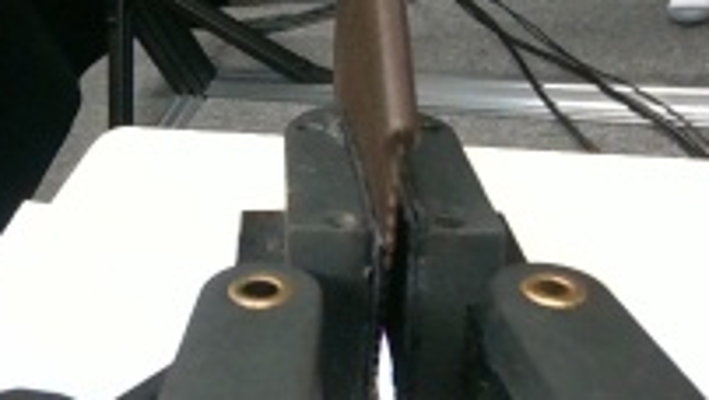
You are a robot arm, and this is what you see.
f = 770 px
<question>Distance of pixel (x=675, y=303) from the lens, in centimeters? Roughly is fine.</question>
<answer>~36 centimeters</answer>
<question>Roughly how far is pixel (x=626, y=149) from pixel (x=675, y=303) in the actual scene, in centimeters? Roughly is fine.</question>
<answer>~91 centimeters</answer>
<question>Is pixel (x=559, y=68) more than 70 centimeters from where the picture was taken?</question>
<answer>yes</answer>
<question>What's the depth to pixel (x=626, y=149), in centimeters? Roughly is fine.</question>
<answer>~122 centimeters</answer>
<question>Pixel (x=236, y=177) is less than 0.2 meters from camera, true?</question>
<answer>no</answer>
